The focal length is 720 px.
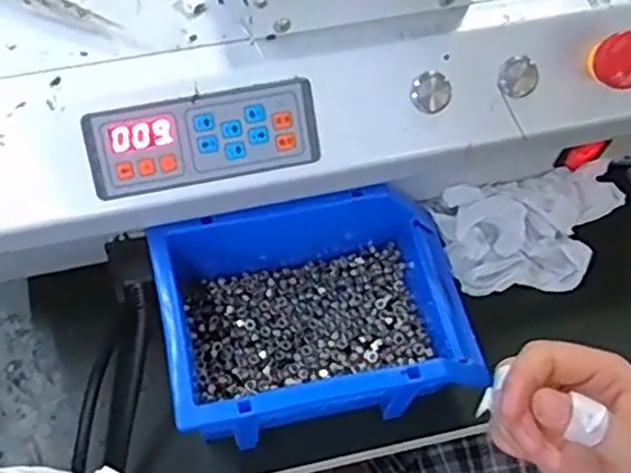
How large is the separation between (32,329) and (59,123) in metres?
0.162

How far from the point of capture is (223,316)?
0.448 metres

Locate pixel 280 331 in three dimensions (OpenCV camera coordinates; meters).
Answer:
(-0.022, 0.060, 0.450)

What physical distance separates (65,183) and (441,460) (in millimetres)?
404

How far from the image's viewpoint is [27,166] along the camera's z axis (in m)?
0.350

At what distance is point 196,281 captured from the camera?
45.3 centimetres

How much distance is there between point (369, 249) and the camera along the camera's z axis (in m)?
0.471

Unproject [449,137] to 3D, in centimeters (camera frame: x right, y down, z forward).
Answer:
(7.2, -5.3, 39.8)

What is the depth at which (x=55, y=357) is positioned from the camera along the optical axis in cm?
44.2

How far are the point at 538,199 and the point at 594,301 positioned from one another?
0.264ft

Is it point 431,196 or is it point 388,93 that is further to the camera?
point 431,196

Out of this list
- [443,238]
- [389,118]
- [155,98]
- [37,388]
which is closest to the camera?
[155,98]

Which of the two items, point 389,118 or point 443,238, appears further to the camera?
point 443,238

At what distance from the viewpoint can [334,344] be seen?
446 millimetres

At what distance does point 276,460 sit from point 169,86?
22.5 cm

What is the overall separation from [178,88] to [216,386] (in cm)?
17.4

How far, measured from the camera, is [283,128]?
0.372m

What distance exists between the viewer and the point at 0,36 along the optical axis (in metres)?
0.364

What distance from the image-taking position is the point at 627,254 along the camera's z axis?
1.664 ft

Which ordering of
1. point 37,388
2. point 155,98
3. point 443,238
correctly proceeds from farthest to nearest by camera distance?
point 443,238 > point 37,388 > point 155,98

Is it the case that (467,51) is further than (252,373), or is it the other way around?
(252,373)

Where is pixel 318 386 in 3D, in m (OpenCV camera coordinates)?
(0.001, 0.078, 0.368)

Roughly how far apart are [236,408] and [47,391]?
0.487 feet
